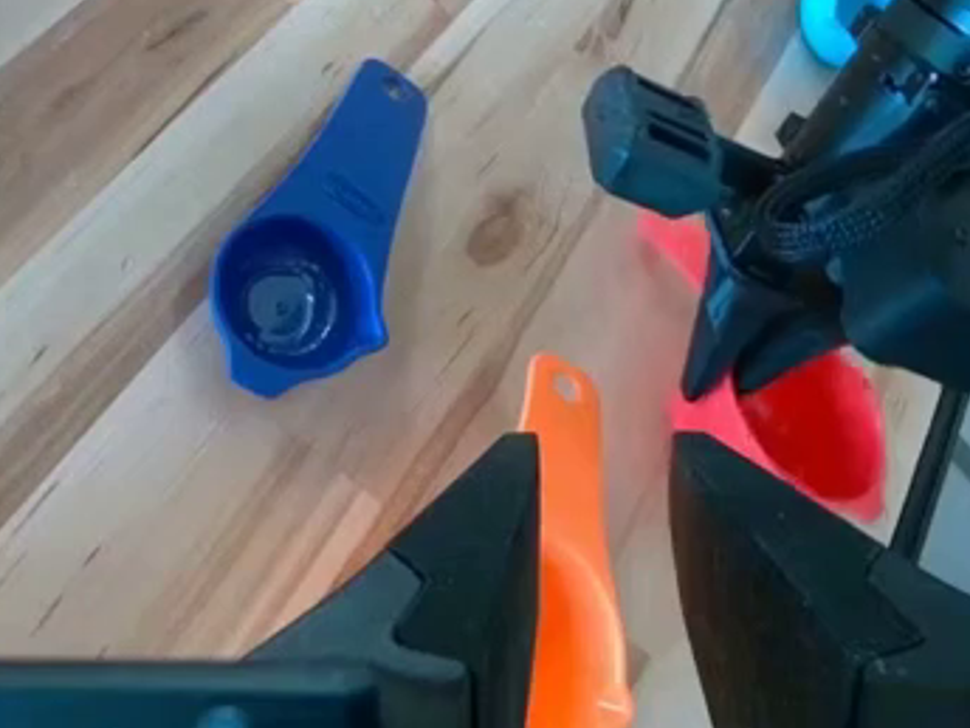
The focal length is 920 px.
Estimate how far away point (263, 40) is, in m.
0.32
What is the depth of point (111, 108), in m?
0.28
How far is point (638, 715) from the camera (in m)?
0.35
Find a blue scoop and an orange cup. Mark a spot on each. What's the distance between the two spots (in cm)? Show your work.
Blue scoop: pixel (303, 258), depth ≈ 29.7 cm
Orange cup: pixel (576, 718), depth ≈ 27.1 cm
Offset across the image ≈ 16.4 cm
Depth offset = 29.7 - 27.1 = 2.6 cm
Distance = sqrt(offset across the image^2 + depth offset^2) = sqrt(16.4^2 + 2.6^2) = 16.6 cm
